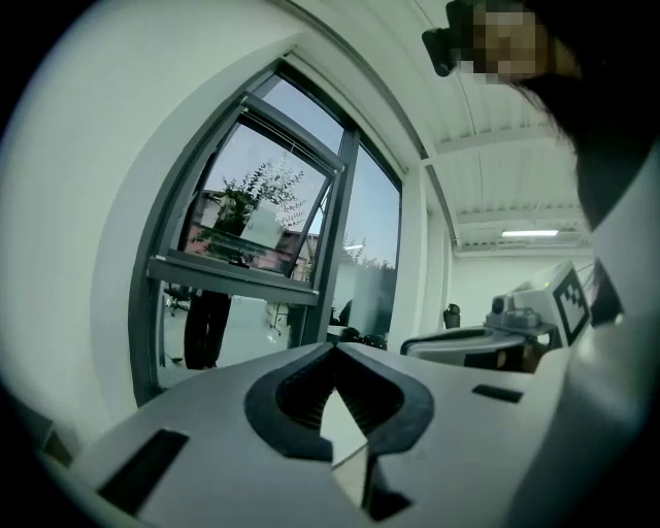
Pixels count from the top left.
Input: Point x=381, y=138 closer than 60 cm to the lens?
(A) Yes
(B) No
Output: (B) No
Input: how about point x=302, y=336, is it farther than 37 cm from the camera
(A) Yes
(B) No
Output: (A) Yes
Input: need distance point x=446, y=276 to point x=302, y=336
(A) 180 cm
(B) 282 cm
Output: (B) 282 cm
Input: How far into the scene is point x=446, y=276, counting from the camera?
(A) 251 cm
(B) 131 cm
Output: (A) 251 cm
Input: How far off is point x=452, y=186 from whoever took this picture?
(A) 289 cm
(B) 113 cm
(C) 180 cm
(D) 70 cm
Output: (C) 180 cm
